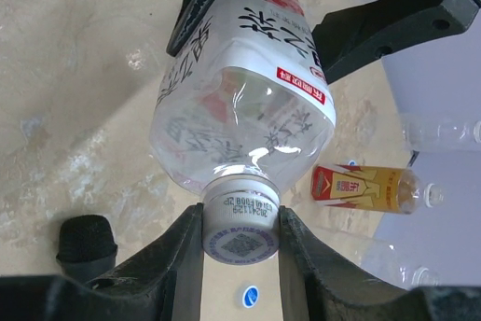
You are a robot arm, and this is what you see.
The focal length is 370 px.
If the bottle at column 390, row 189 and the cap at column 240, row 216 were both measured, the longer would be the bottle.
To reach the bottle, the cap at column 240, row 216 would have to move horizontally in the image, toward the right.
Relative to the bottle, the cap at column 240, row 216 in camera depth is closer.
